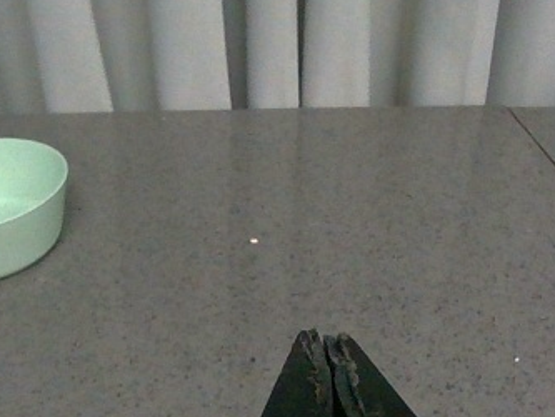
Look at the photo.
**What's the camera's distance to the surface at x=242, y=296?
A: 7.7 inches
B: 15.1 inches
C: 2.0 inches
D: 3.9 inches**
B: 15.1 inches

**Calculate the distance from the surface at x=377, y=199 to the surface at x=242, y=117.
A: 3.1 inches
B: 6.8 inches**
B: 6.8 inches

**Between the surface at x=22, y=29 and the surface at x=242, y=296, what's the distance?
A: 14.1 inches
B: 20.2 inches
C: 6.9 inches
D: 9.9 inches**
A: 14.1 inches

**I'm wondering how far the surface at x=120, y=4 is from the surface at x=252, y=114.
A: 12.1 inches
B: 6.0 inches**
B: 6.0 inches

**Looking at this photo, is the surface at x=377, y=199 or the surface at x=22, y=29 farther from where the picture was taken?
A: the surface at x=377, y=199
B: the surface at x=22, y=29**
B: the surface at x=22, y=29

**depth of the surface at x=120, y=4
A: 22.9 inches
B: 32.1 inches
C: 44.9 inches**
A: 22.9 inches

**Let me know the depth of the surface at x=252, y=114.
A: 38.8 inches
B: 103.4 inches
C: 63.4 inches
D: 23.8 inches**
D: 23.8 inches

